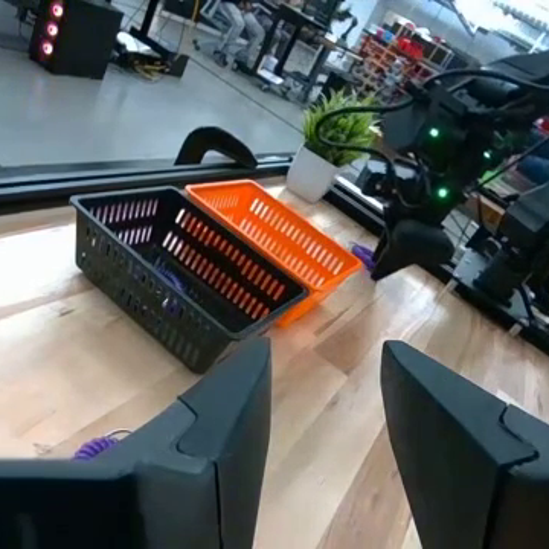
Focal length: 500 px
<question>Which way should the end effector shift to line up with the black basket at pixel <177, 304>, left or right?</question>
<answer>left</answer>
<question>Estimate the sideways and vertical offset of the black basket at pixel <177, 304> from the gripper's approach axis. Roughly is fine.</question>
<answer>8 cm left; 7 cm down</answer>
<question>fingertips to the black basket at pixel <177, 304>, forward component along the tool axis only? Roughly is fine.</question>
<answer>19 cm</answer>
